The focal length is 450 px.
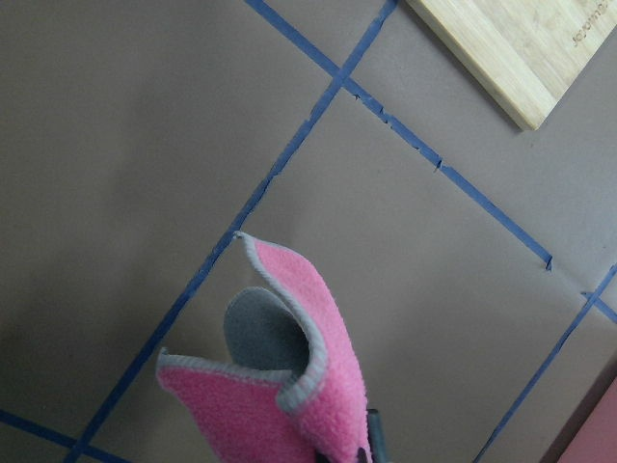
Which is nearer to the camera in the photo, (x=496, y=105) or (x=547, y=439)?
(x=496, y=105)

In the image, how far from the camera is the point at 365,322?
17.45 inches

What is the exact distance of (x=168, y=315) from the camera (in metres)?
0.387

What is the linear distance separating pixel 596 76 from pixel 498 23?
13.8 cm

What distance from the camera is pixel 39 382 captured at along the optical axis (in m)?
0.370

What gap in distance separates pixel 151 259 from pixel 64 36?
179mm

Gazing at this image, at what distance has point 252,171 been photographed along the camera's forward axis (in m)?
0.380

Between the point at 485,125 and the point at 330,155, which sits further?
the point at 485,125

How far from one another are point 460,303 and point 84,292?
35.7 centimetres

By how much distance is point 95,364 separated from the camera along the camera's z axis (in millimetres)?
380

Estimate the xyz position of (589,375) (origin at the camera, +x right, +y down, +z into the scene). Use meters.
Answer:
(0.342, 0.173, 0.545)

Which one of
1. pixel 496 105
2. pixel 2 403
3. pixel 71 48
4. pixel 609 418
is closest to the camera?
pixel 71 48

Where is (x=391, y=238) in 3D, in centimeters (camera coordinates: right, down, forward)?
(8.0, 0.4, 43.1)

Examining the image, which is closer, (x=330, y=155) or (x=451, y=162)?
(x=330, y=155)

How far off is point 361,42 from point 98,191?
0.814ft

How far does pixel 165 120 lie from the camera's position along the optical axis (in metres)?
0.354

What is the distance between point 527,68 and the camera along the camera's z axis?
41.5cm

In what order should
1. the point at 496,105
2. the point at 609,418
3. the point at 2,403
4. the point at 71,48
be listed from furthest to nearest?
the point at 609,418 → the point at 496,105 → the point at 2,403 → the point at 71,48

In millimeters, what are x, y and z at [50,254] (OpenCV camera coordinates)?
(-203, 16, 352)

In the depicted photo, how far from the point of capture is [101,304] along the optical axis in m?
0.370

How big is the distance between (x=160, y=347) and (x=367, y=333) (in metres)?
0.196

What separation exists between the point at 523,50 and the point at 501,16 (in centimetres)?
3.8

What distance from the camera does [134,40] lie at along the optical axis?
336mm
